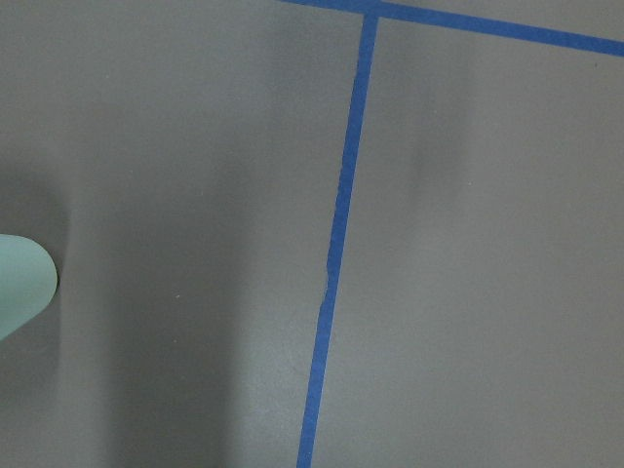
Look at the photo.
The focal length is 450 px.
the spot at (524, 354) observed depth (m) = 0.33
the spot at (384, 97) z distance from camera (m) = 0.31
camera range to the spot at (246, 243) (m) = 0.31
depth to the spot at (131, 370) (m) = 0.32
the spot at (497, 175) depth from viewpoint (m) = 0.32
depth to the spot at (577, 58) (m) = 0.31
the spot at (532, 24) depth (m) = 0.31
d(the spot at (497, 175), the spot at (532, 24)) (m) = 0.11
